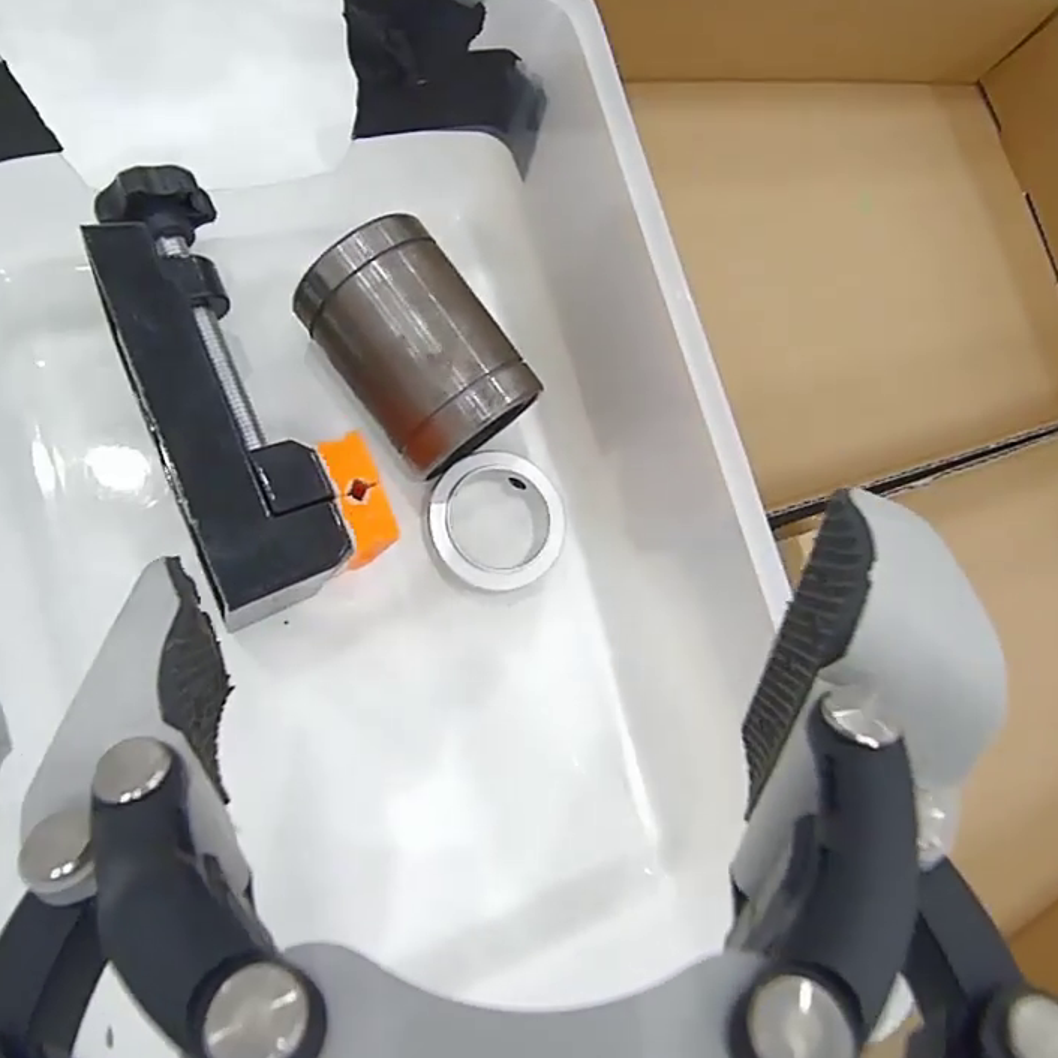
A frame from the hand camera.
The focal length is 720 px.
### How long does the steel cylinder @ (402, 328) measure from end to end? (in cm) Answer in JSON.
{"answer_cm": 7.4}

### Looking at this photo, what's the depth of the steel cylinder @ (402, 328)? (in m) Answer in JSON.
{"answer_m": 0.219}

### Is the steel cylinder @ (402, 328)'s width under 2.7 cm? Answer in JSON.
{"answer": false}

